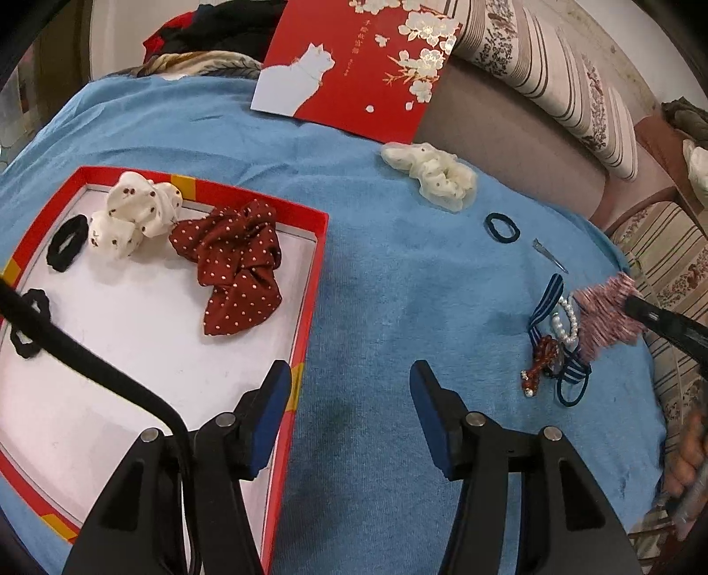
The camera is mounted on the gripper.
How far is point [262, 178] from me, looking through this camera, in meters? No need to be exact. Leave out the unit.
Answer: 0.23
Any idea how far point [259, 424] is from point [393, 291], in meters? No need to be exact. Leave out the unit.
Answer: 0.15
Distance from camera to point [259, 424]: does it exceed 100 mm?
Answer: No.
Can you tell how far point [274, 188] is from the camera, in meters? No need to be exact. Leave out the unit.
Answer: 0.23
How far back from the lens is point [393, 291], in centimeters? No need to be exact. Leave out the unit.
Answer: 20
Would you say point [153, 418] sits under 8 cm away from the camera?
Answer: No.
